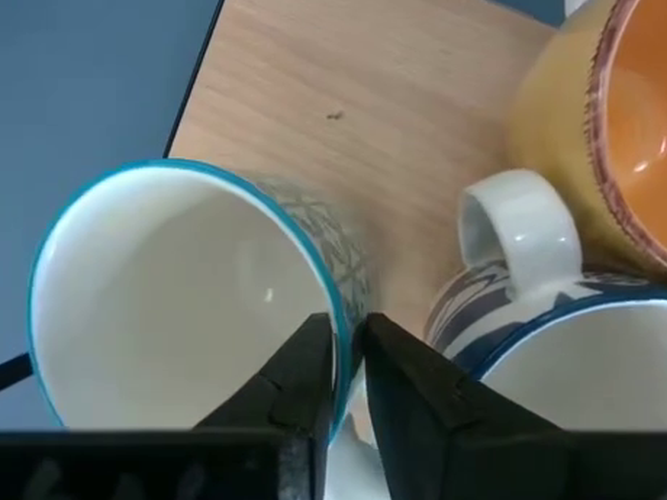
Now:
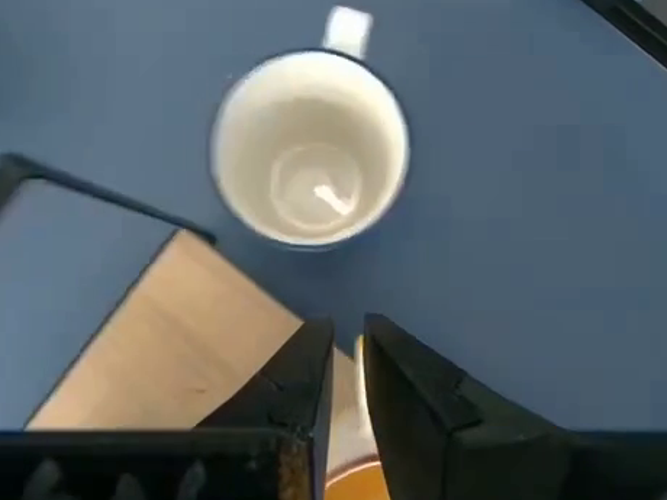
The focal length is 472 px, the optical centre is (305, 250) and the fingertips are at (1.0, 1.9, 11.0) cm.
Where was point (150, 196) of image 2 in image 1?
out of view
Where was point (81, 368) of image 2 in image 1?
[186, 126]
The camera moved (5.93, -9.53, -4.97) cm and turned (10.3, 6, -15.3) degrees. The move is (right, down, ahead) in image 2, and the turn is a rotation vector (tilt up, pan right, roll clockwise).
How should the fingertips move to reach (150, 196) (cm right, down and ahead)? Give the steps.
Same point in image 1: out of view, so can't triangulate
Depth by eye ≈ 30.3 cm
Right of the camera ≈ -10.1 cm
Down from the camera ≈ -3.5 cm
Offset = (right, down, depth) − fingertips = (-10.1, -3.5, 30.3) − (1.0, 1.9, 11.0) = (-11.1, -5.4, 19.3) cm
Between the fingers? no
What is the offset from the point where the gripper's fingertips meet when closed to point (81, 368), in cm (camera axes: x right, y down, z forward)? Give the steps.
Same point in image 1: (186, 126)
Lens distortion: small
Without the rotation = (186, 126) rotated by (-10.3, -6, 15.3) degrees = (164, 177)
Disparity in y = 177 − 368 = -191 px
Pixels from centre = 177 − 250 = -73 px
Depth = (focal length × move down − pixels from centre × move ahead) / disparity = (472 × (-9.53) − (-73) × (-4.97)) / (-191) = (-4498.16 − 362.81) / (-191) = -4860.97 / (-191) = 25.5 cm
Right of the camera ≈ -12.2 cm
Down from the camera ≈ 6.4 cm
Offset = (right, down, depth) − fingertips = (-12.2, 6.4, 25.5) − (1.0, 1.9, 11.0) = (-13.2, 4.5, 14.5) cm
Between the fingers? no
